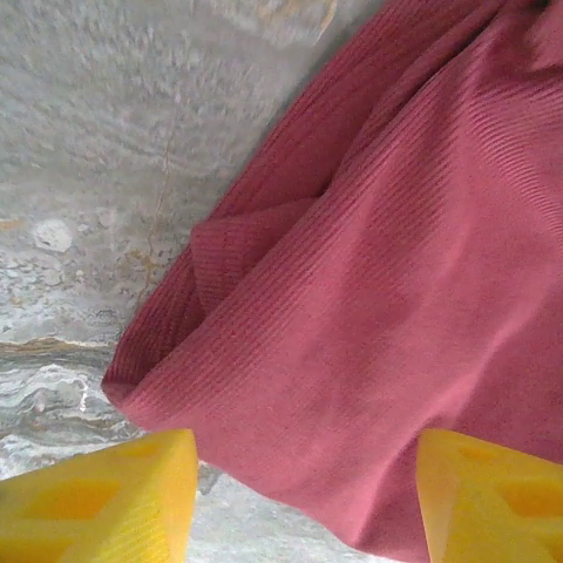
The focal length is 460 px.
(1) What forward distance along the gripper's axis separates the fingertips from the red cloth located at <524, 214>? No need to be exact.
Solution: ~0.07 m
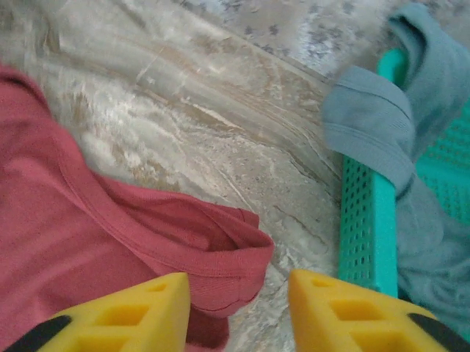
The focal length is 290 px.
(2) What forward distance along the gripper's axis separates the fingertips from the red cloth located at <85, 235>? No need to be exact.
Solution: ~0.12 m
